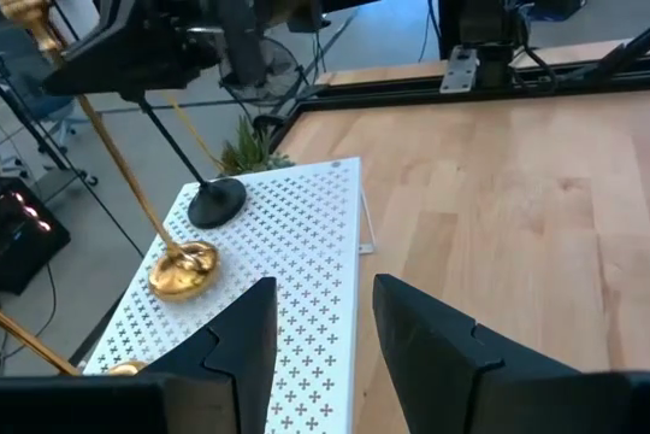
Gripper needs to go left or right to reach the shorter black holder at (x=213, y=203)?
left
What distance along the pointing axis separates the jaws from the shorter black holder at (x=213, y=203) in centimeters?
approx. 29.7 cm
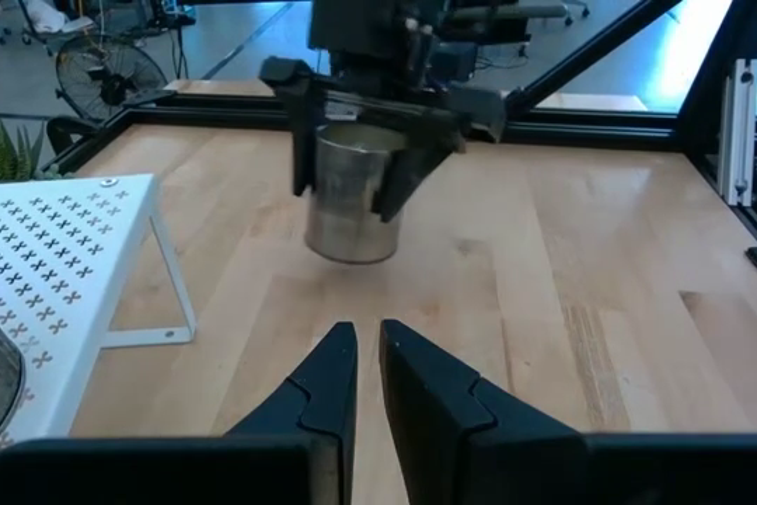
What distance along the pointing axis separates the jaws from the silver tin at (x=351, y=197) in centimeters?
approx. 22.3 cm
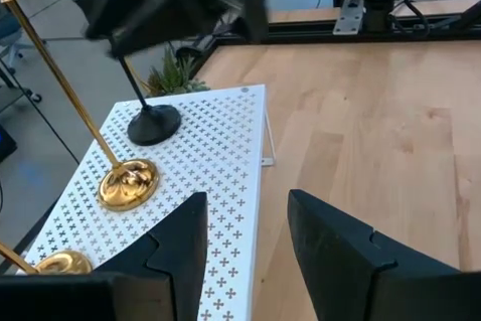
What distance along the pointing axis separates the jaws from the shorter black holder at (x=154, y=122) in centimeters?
approx. 28.4 cm
